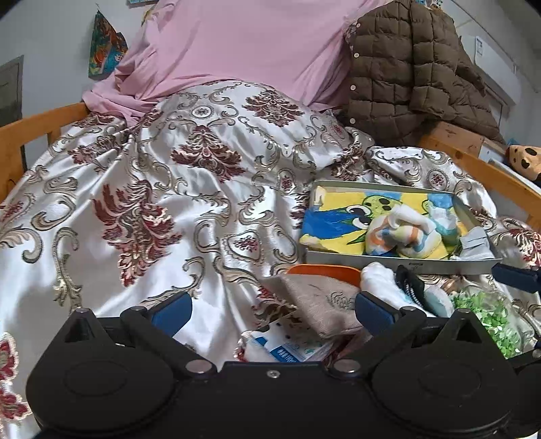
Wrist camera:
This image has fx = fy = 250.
distance camera to the surface at (267, 232)	414mm
distance camera to the surface at (415, 286)	252mm
distance camera to the surface at (104, 285)	220mm
distance camera to the surface at (194, 306)	234mm
distance camera to the surface at (410, 388)	46mm
distance camera to the surface at (374, 224)	433mm
the surface at (279, 204) depth	498mm
real distance the surface at (279, 204) to the surface at (374, 224)	187mm
